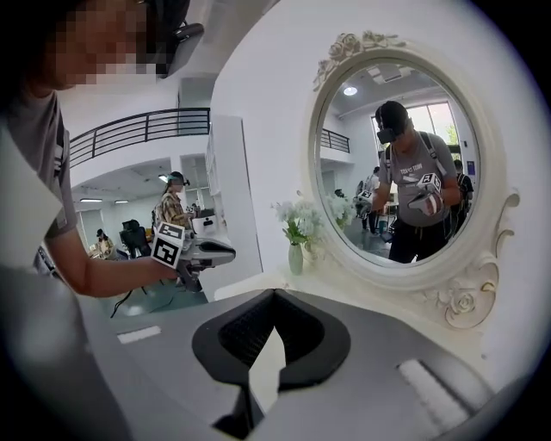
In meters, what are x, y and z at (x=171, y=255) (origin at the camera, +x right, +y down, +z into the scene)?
(-0.212, 0.066, 0.223)

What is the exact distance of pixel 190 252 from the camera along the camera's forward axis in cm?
26.7

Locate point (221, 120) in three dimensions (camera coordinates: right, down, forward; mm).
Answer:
(-447, -862, 879)

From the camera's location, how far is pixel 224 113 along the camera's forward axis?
0.870 meters

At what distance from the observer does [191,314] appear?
5.4 centimetres

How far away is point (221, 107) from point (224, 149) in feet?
1.328

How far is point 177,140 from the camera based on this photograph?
87.01 inches

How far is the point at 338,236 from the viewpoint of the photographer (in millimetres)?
341

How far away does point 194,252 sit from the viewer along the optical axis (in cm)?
27.2

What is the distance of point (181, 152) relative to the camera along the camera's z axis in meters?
2.305

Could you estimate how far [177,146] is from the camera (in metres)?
2.242

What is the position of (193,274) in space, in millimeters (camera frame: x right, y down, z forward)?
(-202, 126, 280)

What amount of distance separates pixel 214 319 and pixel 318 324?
52 millimetres

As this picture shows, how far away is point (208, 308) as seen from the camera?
0.063 m
